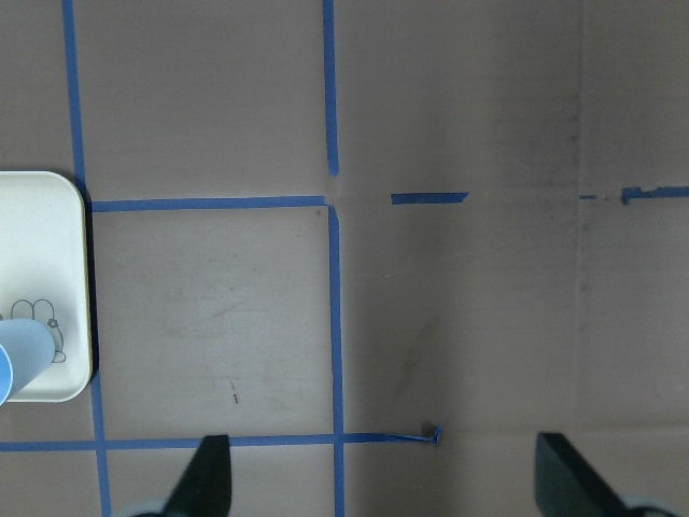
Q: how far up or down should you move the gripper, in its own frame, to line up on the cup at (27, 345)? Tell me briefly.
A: Go 0.047 m down.
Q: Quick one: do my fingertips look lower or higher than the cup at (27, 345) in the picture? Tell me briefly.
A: In the picture, the fingertips appear lower than the cup at (27, 345).
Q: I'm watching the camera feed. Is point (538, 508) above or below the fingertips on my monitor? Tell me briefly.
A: In the picture, point (538, 508) is below the fingertips.
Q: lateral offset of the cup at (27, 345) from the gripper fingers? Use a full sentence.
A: Compared with the fingertips, the cup at (27, 345) sits off to the side by 0.296 m to the left.
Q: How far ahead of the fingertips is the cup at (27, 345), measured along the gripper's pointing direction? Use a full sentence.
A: Projected onto the approach axis, the distance from the fingertips to the cup at (27, 345) comes to 0.277 m.
